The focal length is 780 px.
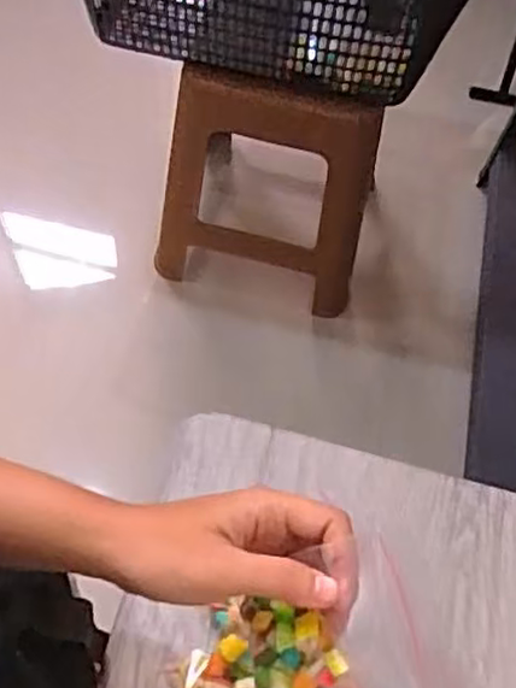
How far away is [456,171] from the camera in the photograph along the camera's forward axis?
1.70 m

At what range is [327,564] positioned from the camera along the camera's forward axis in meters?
0.34

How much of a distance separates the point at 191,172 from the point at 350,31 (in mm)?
398

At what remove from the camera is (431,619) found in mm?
491

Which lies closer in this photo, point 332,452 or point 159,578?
point 159,578

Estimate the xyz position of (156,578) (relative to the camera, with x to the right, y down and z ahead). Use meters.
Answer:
(-0.044, 0.100, 0.344)

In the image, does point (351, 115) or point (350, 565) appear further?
point (351, 115)

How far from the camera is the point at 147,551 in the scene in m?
0.34

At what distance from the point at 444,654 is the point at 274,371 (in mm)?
1076

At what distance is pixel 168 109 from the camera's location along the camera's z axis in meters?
1.20

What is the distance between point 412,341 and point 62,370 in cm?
76.4

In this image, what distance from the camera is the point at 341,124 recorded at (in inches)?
42.45

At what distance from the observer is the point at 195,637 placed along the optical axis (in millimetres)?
485

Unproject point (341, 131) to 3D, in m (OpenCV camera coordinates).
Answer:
(0.118, -0.301, 1.089)

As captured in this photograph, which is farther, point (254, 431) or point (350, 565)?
point (254, 431)

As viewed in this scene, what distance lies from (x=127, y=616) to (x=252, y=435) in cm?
13.9

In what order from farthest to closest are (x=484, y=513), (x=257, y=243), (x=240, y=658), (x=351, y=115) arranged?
(x=257, y=243) → (x=351, y=115) → (x=484, y=513) → (x=240, y=658)

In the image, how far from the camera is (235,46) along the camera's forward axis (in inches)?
39.43

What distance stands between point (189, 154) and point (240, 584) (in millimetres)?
962

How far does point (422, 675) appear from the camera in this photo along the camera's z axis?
1.560ft

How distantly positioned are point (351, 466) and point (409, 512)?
4.7cm

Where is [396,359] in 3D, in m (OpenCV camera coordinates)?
(0.254, 0.026, 1.452)

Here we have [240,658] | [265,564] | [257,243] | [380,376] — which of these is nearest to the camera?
[265,564]
